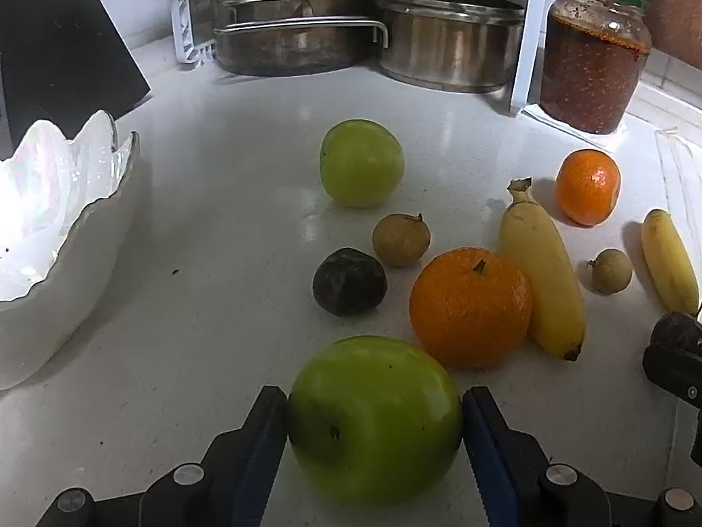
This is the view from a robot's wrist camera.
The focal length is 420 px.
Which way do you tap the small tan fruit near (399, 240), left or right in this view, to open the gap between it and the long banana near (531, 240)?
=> left
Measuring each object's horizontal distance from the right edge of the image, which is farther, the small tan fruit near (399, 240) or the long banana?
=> the small tan fruit
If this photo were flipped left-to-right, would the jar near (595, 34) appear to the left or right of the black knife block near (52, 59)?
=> left
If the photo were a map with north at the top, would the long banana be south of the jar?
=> yes
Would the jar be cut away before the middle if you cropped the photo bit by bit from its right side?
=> yes
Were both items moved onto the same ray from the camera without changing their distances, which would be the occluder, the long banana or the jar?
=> the long banana
